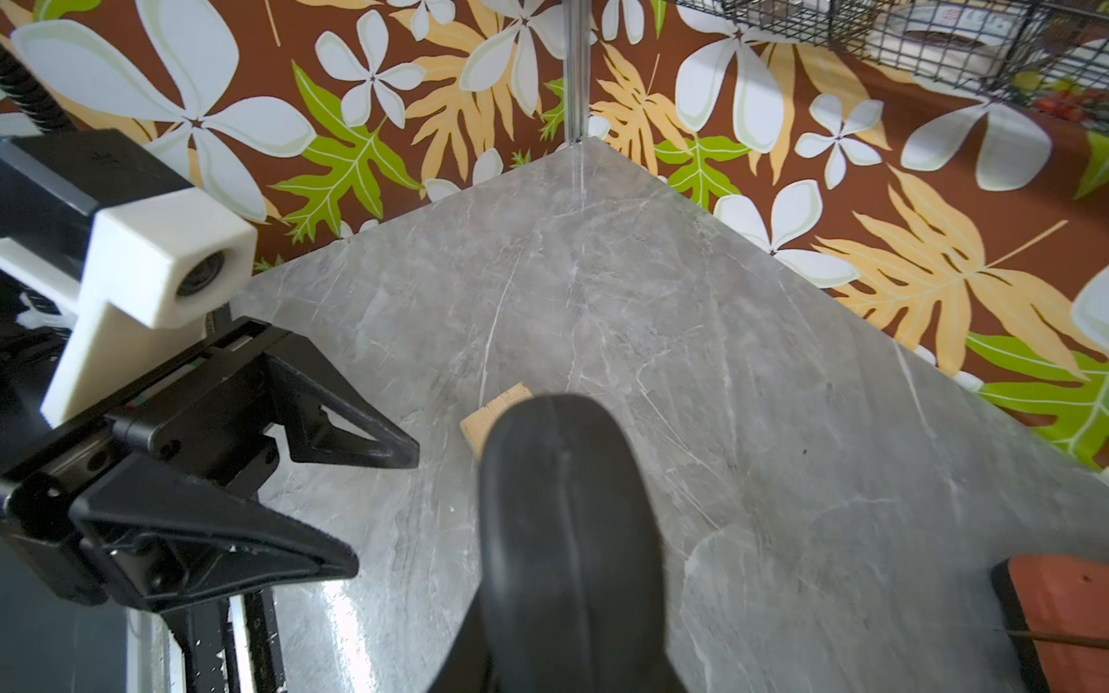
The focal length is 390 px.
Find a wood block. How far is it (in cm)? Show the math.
Position in the image: (471, 422)
Edge pixels: (467, 443), (519, 383)
Apparent size = sqrt((519 - 467)^2 + (443 - 383)^2) = 79 px
Physical size ≈ 7.9 cm
Depth = focal length * physical size / apparent size = 390 * 7.9 / 79 = 39.0 cm
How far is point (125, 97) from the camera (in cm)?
45.6
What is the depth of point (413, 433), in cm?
44.2
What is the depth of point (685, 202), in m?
0.66
